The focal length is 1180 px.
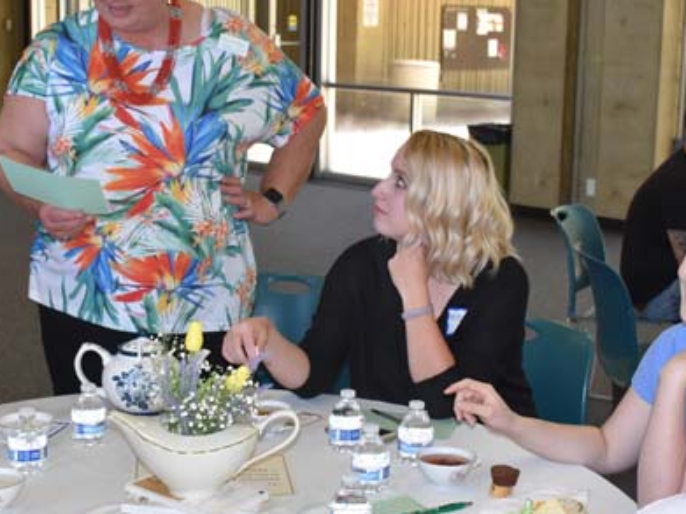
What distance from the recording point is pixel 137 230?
2807 millimetres

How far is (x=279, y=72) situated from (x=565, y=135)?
6.55 meters

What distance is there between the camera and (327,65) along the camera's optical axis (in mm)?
11634

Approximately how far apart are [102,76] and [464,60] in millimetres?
8470

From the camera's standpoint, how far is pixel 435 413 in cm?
259

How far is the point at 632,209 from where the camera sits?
480 centimetres

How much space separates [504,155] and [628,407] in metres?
7.66

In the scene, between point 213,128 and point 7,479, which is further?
point 213,128

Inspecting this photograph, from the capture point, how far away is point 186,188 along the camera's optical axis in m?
2.88

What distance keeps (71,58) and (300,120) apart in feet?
2.19

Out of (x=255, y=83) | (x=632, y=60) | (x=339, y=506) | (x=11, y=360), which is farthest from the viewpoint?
(x=632, y=60)

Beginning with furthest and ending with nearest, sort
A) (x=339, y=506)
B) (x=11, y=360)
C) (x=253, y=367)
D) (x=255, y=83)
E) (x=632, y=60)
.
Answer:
(x=632, y=60) → (x=11, y=360) → (x=255, y=83) → (x=253, y=367) → (x=339, y=506)

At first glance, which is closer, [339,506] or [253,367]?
[339,506]

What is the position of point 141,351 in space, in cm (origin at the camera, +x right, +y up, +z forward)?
(-40, -19, 233)

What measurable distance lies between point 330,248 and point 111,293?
5.64 meters

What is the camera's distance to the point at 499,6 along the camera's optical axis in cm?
1050

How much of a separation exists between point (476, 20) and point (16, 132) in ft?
27.5

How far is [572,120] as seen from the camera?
937 cm

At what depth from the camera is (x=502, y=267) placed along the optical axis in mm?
2830

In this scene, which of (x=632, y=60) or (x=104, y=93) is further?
(x=632, y=60)

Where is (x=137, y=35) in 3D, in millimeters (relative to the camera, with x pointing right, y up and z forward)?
(-496, 534, 2825)

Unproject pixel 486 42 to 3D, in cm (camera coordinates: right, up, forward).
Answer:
(131, 195, 1075)

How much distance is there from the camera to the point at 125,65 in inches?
111
